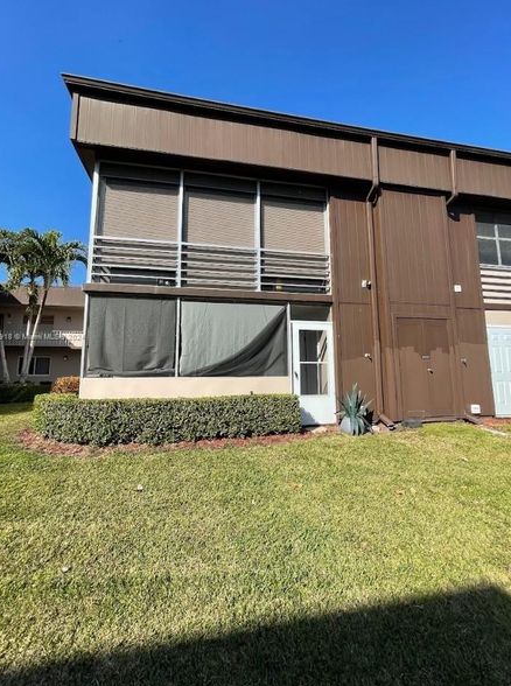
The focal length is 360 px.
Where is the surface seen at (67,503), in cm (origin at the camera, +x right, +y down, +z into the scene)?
(-202, 172, 391)

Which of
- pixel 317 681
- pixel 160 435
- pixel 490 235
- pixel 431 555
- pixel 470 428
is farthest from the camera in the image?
pixel 490 235

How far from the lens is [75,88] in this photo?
744cm

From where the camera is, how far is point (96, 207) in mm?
7708

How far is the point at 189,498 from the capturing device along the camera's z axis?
411cm

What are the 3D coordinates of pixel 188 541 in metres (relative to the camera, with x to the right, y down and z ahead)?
(-0.58, 1.72, 3.19)

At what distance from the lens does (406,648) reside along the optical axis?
6.74ft

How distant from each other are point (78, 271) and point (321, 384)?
15.7m

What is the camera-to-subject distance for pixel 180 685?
181 cm

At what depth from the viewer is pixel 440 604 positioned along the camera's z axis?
242cm

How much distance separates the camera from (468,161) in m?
9.50

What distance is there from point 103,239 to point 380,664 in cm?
793

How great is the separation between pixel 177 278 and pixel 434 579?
681cm

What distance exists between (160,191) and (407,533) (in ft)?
26.1

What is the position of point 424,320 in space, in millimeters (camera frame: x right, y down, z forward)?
(3957, -544, 8629)

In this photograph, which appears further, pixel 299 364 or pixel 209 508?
pixel 299 364

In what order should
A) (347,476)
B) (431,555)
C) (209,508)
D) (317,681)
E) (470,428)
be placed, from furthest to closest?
(470,428) → (347,476) → (209,508) → (431,555) → (317,681)

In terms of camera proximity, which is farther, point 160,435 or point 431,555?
point 160,435

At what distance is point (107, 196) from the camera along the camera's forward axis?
7886mm

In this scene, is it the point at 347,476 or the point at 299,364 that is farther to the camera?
the point at 299,364

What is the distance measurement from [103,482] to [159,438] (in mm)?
1853

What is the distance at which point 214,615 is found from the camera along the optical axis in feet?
7.58

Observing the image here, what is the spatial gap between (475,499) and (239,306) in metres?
5.53
